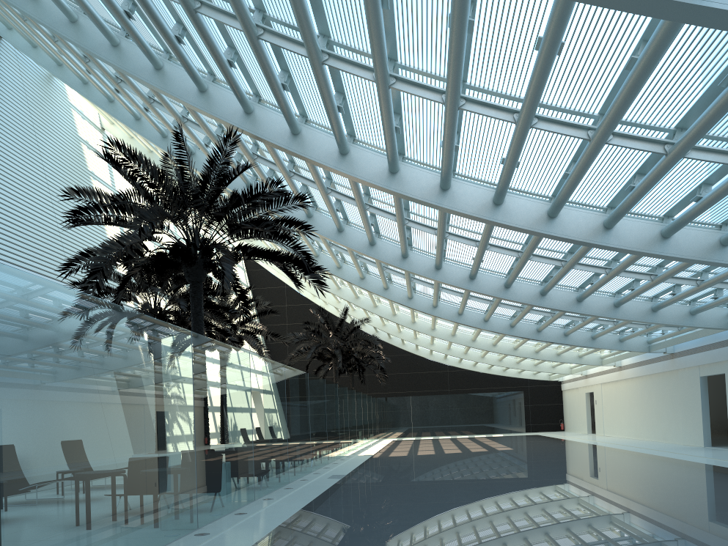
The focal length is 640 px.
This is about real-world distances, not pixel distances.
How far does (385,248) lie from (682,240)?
27.1 feet

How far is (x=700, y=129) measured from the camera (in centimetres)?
756

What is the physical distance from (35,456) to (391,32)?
6.27m

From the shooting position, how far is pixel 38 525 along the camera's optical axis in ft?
15.6

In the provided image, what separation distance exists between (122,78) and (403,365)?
29.7 meters

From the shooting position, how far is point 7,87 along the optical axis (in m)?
19.8

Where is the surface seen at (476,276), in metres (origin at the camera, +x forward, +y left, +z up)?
(17.20, -2.97, -0.12)

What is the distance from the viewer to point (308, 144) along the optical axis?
12.1m

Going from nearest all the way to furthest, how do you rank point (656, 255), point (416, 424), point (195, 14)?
point (195, 14) < point (656, 255) < point (416, 424)

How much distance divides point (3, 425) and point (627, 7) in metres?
5.79

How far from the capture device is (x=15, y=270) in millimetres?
4998

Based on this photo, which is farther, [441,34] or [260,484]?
[260,484]

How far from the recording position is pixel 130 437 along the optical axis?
6.47m

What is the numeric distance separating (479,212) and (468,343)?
1826 cm

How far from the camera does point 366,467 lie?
1787 centimetres

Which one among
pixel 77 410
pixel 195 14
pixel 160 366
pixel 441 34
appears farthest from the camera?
pixel 195 14

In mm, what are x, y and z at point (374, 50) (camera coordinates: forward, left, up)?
(8114, -121, 2555)

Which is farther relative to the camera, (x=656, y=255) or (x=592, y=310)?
(x=592, y=310)

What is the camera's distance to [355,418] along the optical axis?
89.3ft

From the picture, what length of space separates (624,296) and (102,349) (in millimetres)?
13309

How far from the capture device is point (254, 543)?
23.4 feet

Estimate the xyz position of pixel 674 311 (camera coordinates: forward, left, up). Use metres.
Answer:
(16.69, -8.06, -0.99)

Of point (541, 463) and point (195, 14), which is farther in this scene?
point (541, 463)
